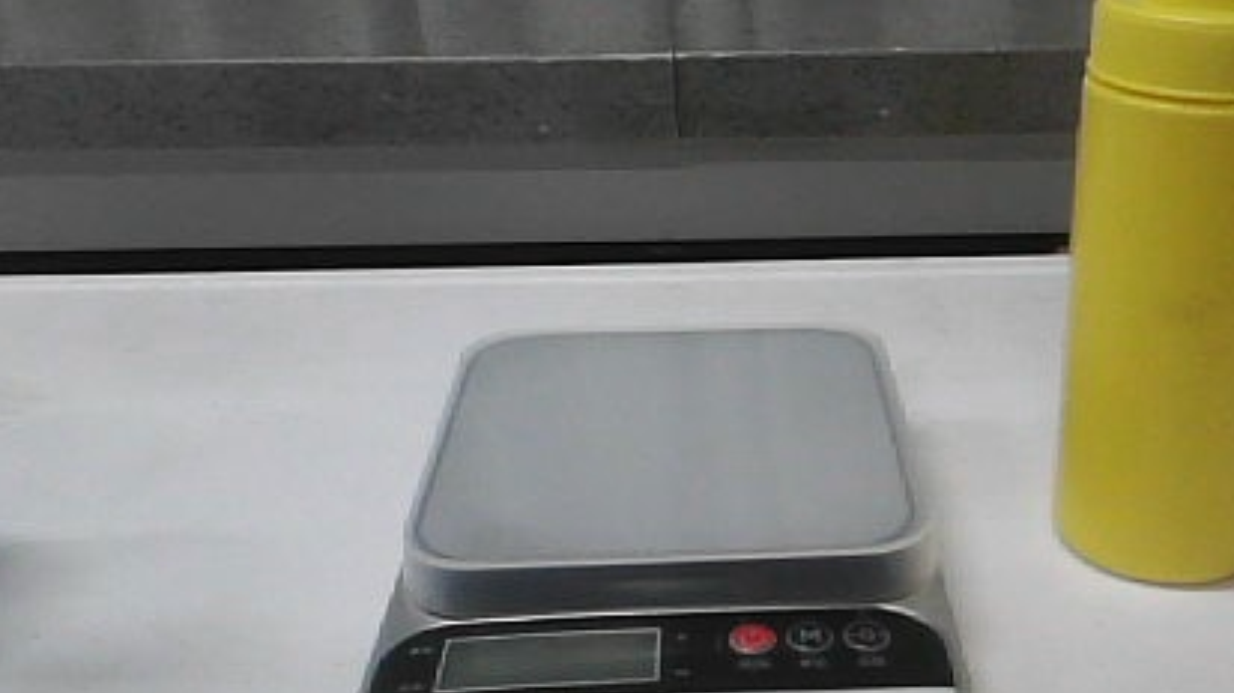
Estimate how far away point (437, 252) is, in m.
0.670
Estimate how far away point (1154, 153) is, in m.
0.380
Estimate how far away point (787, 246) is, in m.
0.672
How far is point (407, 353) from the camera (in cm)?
57.3
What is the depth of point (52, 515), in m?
0.468
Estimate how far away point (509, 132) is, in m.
0.639
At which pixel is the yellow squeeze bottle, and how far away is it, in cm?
(1211, 79), 36.8 cm
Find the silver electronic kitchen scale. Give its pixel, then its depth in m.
(664, 598), 0.379 m
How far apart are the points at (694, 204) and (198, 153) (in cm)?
22.3
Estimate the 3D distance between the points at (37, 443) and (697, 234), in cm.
29.2
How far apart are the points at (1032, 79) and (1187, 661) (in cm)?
31.3
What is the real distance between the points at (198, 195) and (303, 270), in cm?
6.6
